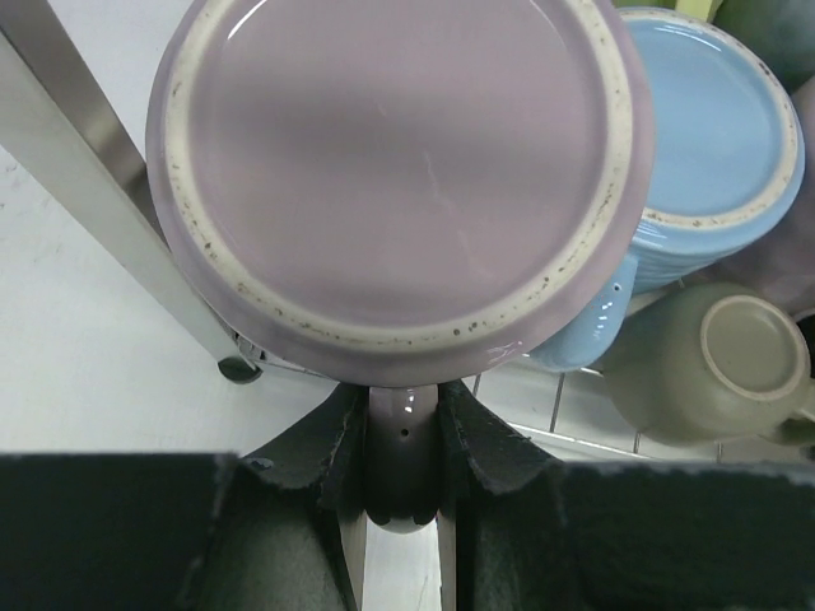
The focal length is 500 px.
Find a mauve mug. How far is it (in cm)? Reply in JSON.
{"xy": [395, 166], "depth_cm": 9.4}
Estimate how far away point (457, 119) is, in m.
0.10
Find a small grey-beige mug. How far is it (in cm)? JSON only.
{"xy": [739, 364], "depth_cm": 17.8}
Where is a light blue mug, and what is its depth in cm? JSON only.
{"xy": [713, 141], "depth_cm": 17.0}
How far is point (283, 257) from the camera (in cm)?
9.0
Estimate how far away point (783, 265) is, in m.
0.20
